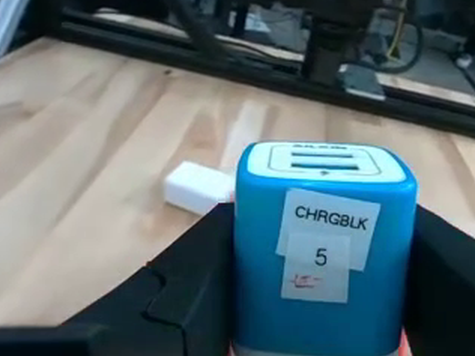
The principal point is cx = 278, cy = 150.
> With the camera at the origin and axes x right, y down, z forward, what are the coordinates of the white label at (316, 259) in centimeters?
0.7, 2.0, 8.6
